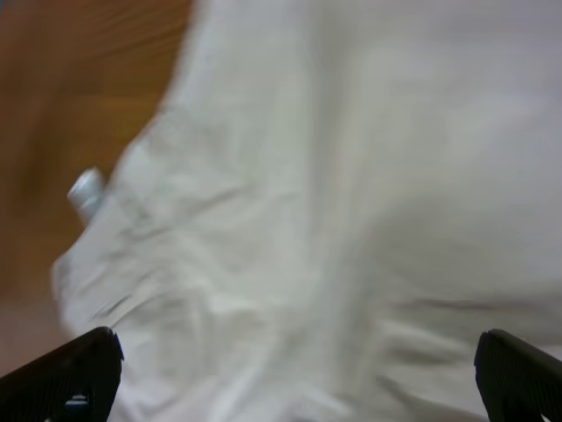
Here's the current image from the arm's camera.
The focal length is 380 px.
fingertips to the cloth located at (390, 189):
18.5 centimeters
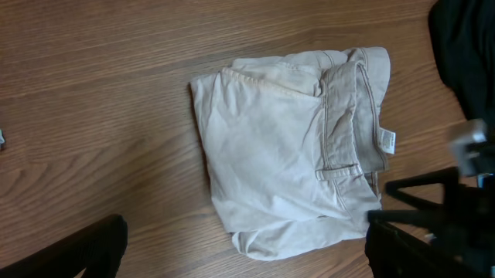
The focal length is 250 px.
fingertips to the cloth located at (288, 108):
25.9 centimeters
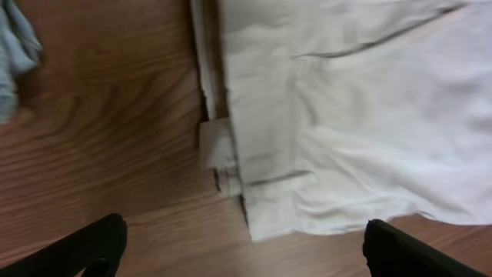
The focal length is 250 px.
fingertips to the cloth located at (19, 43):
19.2 centimeters
